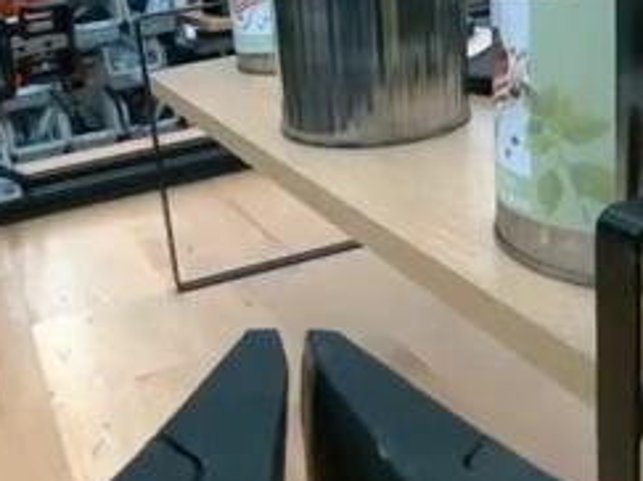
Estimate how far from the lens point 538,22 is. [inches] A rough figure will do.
8 in
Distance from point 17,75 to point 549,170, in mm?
469 mm
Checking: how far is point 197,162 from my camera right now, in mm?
812 mm
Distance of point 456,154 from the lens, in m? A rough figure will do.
0.31 m
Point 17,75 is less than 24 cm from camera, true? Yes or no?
No
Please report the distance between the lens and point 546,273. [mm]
218 mm
